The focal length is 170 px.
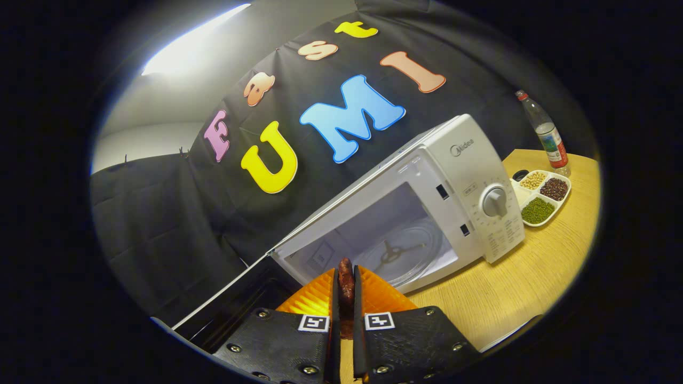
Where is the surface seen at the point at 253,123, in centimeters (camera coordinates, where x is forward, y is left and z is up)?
(71.6, 47.8, 43.9)

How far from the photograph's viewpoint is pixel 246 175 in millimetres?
773

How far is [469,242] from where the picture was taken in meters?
0.197

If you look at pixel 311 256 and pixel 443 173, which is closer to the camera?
pixel 443 173

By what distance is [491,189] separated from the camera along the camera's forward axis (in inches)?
5.89

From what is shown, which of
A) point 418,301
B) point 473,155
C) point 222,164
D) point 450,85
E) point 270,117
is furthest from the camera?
point 222,164

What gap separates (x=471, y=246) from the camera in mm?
197

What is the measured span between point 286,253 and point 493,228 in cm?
31.6

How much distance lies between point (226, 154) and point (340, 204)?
0.932 m

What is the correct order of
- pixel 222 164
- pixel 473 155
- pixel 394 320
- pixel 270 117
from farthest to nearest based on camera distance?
pixel 222 164 > pixel 270 117 > pixel 473 155 > pixel 394 320

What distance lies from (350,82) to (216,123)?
888 millimetres

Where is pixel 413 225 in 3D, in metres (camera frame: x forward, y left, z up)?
(0.413, -0.167, -0.078)

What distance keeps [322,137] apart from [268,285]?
1.989ft

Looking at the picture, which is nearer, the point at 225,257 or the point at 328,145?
the point at 328,145

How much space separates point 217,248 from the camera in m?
0.764

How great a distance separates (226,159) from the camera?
0.796 metres

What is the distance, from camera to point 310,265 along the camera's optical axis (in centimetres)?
34.3

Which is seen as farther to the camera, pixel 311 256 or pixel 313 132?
pixel 313 132

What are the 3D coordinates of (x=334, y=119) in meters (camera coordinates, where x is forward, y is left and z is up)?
(0.617, 0.049, 0.354)

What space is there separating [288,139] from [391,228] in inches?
22.84

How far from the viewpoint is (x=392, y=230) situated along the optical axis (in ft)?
1.548

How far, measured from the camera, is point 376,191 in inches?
8.30

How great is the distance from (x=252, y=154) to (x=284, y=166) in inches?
8.27
